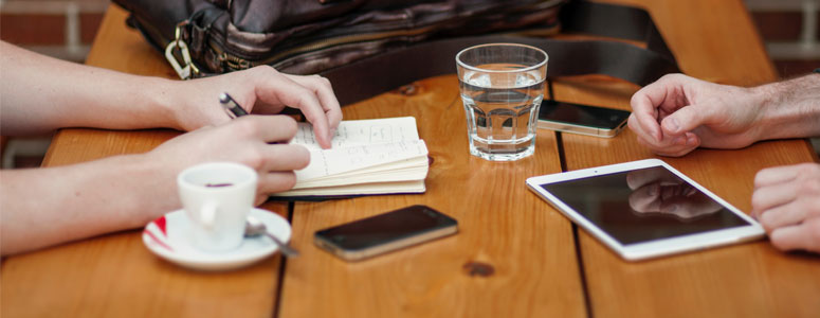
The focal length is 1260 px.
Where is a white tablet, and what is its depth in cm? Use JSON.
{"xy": [645, 208], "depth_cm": 110.8}
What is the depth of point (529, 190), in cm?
116.6
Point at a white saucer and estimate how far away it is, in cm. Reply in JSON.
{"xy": [189, 257], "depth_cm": 100.2}
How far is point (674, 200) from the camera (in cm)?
112.3
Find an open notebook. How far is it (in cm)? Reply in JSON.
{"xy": [363, 159], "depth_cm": 115.6}
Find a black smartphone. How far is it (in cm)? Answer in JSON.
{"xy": [385, 232], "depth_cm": 106.8}
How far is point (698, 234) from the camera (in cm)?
106.2
